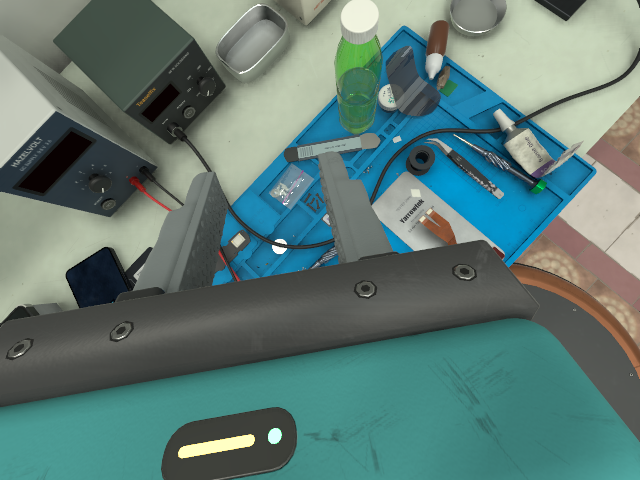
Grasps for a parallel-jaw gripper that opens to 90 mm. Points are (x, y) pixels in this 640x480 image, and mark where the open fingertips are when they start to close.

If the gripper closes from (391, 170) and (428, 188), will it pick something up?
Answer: No

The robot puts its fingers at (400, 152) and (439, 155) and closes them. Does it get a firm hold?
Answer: Yes

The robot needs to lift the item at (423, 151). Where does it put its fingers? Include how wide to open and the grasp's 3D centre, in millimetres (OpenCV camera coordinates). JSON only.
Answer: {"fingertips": [[400, 153], [437, 172]], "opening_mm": 52, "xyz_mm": [126, -98, 382]}

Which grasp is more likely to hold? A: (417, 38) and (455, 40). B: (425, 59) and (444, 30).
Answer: A

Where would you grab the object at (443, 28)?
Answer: [[421, 30], [444, 80]]

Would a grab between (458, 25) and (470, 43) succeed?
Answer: No

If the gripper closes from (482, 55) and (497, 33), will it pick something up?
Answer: No

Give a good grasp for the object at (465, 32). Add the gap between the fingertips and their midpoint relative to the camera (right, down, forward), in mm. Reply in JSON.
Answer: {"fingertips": [[459, 44], [469, 25]], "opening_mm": 30, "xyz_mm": [191, -272, 398]}

